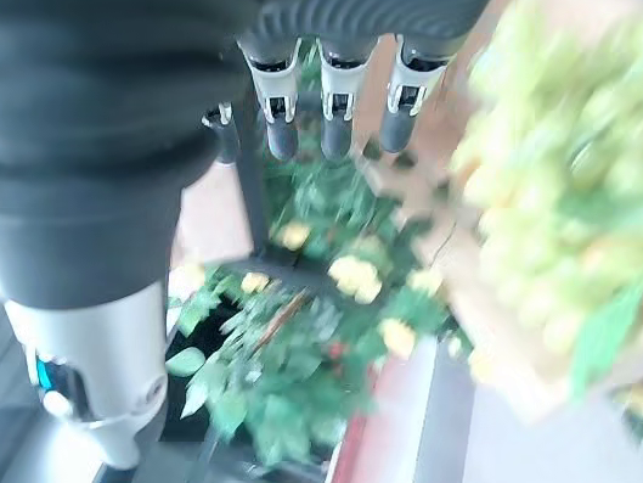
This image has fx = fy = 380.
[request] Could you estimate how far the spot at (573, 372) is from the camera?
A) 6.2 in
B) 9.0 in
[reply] B
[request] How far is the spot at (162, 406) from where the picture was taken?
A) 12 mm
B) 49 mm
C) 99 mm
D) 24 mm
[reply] C
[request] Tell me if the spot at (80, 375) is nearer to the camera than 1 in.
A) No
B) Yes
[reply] A
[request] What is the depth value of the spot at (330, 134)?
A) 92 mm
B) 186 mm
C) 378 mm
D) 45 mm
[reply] B
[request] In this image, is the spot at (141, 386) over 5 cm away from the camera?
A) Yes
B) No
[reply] A
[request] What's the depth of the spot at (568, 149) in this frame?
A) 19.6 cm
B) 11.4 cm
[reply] A
